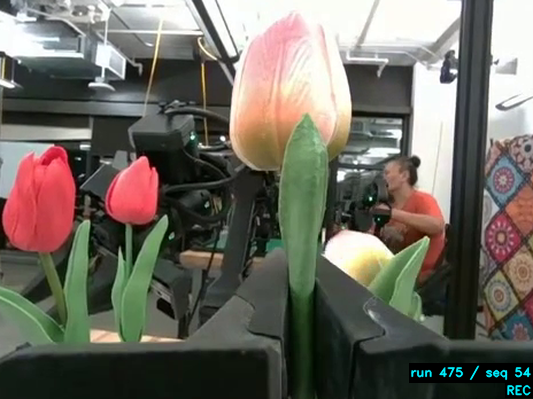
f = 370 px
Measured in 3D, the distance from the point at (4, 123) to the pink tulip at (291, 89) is 5.99 m.
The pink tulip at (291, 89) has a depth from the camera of 0.09 m.
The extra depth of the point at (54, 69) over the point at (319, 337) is 4.44 m.
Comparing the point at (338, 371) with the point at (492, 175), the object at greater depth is the point at (492, 175).
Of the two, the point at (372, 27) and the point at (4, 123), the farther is the point at (4, 123).
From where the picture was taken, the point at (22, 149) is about 4.70 m away.
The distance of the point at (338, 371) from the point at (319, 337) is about 0.01 m.
